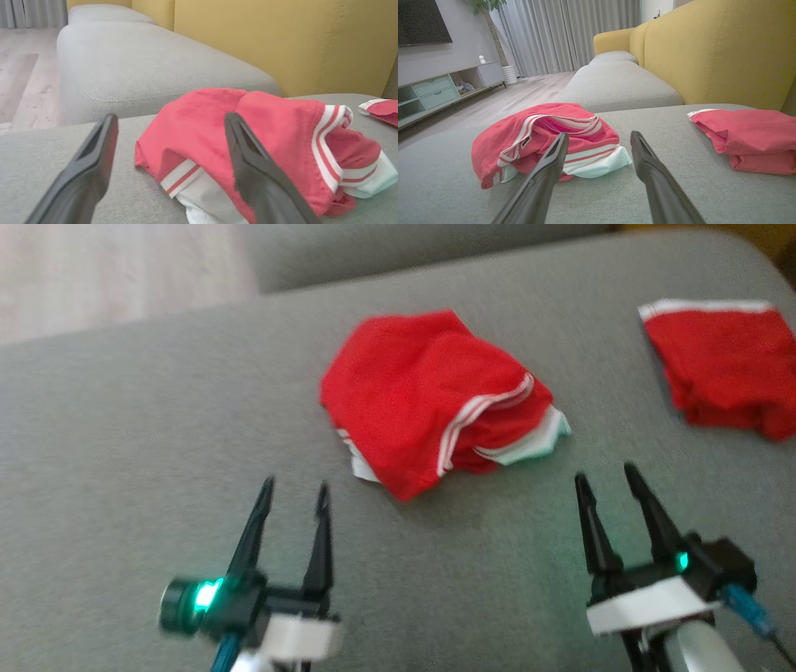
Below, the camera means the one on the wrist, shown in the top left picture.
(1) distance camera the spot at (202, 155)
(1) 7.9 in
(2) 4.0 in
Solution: 1
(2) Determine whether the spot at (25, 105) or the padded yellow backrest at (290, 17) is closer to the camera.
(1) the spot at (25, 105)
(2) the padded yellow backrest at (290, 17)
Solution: 2
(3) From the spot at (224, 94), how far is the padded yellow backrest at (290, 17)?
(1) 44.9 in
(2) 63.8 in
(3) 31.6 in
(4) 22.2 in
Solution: 4
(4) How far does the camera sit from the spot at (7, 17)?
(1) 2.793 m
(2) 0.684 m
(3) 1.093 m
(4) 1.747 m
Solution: 1
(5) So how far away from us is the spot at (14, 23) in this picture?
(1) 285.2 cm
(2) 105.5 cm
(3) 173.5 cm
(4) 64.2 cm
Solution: 1
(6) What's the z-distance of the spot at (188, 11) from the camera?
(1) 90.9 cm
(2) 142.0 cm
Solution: 2
